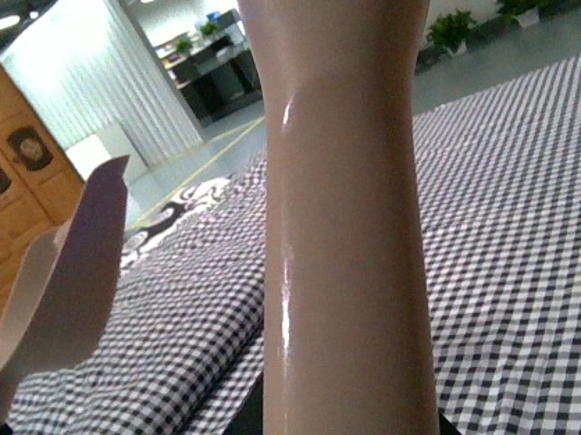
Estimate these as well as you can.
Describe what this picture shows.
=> A shiny beige-brown, rounded object stands close to the camera in front of a black and white checked cloth, with a wooden panel and potted plants in the background.
Tell me the distance from the viewpoint to the beige handle at <346, 271>. Round it.
=> around 7 centimeters
What is the Euclidean distance between the beige handle at <346, 271> and the spot at pixel <555, 363>? Round it.
=> around 60 centimeters
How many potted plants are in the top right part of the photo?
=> There are two potted plants in the top right.
The spot at pixel <546, 421> is how far from the camera? Round it.
=> around 52 centimeters
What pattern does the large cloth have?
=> Small black and white checks
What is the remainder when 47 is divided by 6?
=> The remainder is 5.
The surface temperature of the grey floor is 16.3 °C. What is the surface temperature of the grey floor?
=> 16.3 °C
Range to the spot at pixel <456, 334>? Round it.
=> around 71 centimeters
